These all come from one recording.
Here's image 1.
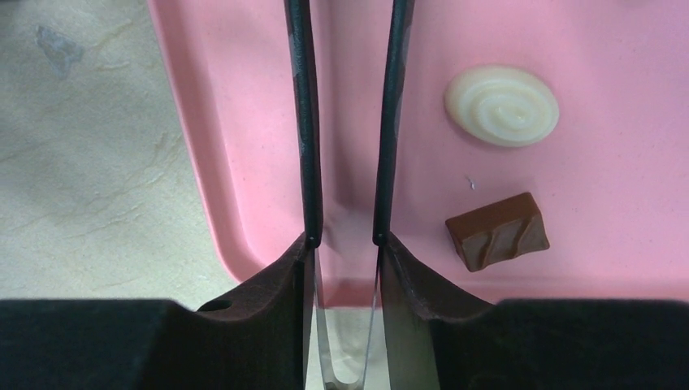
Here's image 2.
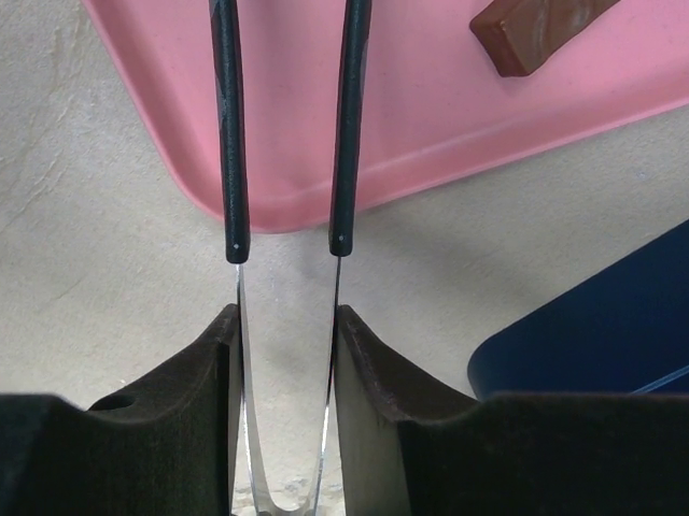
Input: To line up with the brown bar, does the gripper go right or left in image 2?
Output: Right.
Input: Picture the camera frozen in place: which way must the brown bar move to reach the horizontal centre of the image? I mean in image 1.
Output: Left.
